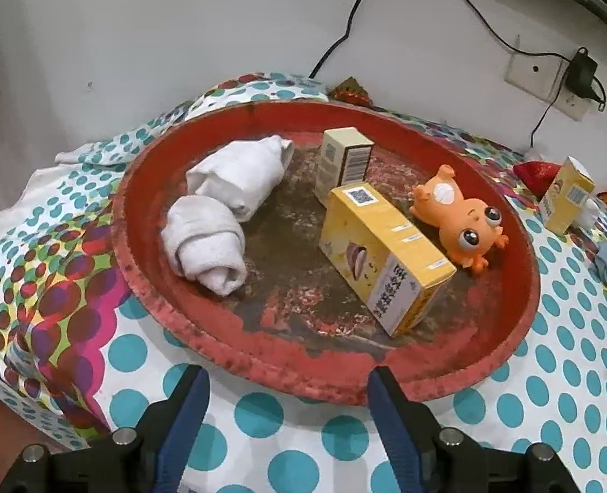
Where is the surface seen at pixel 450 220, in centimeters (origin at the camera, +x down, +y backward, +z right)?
(-2.2, -23.7, 11.3)

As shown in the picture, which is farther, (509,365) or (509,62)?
(509,62)

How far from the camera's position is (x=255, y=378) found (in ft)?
0.41

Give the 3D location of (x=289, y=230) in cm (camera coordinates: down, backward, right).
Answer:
(-1.2, -24.7, -1.0)

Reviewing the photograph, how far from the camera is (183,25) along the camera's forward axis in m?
0.43

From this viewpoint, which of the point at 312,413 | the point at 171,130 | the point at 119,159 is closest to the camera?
the point at 312,413

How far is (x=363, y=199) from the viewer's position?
0.20 meters

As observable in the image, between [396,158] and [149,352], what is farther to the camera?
[396,158]

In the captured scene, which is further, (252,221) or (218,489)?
(252,221)

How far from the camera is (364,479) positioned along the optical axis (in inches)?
5.09

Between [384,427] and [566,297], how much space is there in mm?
279

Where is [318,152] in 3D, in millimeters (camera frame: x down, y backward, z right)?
(-99, -339, 16)

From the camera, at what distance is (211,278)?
18.1cm

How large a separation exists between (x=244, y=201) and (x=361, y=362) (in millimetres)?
125

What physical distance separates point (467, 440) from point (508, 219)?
24.6cm

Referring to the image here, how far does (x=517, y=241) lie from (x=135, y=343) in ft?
0.95

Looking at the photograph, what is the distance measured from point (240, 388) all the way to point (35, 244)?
36.1cm

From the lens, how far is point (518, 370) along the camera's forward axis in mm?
184

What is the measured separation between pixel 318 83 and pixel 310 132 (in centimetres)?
14.7

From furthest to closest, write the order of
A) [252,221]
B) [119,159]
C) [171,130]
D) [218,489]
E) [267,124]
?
[119,159]
[267,124]
[171,130]
[252,221]
[218,489]

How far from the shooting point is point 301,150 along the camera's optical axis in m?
0.34

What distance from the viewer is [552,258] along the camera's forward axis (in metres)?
0.28

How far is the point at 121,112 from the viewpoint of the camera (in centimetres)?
55.5
